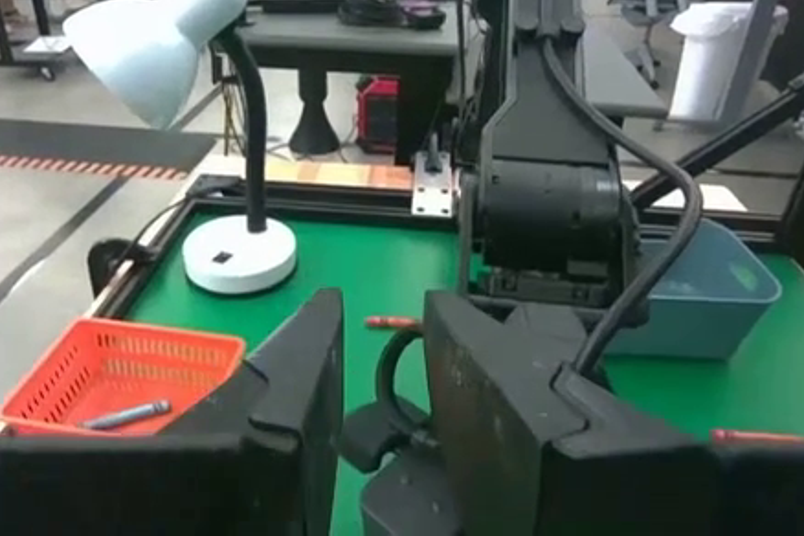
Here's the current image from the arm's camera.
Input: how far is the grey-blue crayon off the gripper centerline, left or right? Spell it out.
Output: Left by sixteen centimetres.
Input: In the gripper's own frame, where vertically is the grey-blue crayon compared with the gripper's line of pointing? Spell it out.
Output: Down by twenty-six centimetres.
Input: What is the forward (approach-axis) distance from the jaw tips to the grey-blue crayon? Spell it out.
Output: Thirty centimetres.
